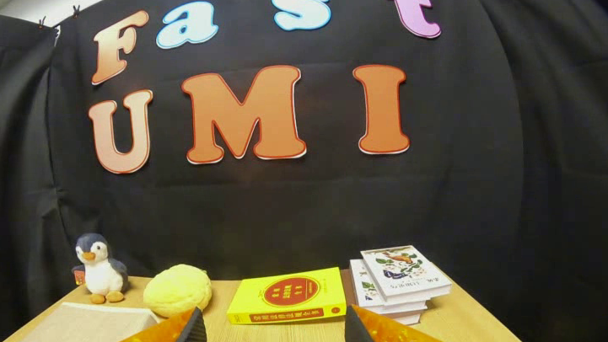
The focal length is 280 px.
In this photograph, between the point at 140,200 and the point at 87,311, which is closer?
the point at 87,311

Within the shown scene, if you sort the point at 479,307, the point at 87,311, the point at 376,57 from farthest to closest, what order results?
the point at 376,57 → the point at 479,307 → the point at 87,311

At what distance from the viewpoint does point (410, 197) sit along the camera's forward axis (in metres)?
0.812

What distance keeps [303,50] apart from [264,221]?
61.4 cm

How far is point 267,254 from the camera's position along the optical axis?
0.813 m

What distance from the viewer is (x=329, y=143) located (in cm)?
80.3

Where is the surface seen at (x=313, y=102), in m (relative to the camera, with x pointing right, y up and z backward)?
(0.030, 0.233, -0.795)

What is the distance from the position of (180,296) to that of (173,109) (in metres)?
0.640

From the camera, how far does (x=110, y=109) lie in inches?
31.90

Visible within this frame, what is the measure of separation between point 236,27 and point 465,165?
0.894 metres

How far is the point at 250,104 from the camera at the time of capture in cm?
79.2

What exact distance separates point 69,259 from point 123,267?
0.531m

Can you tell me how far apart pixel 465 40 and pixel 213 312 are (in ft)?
4.151

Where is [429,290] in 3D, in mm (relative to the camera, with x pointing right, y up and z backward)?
(258, -261, -463)

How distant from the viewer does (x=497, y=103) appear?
29.86 inches

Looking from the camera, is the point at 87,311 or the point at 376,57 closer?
the point at 87,311

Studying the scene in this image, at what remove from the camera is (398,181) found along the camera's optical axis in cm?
81.0

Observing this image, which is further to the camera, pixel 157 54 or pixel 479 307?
pixel 157 54

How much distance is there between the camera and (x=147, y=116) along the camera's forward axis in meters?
0.804

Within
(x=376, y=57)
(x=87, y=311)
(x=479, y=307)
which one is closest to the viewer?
(x=87, y=311)

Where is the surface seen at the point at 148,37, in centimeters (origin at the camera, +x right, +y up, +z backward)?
(-54.2, 58.8, -79.0)

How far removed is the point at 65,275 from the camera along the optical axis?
0.770m

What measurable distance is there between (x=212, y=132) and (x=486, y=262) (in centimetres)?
104.8
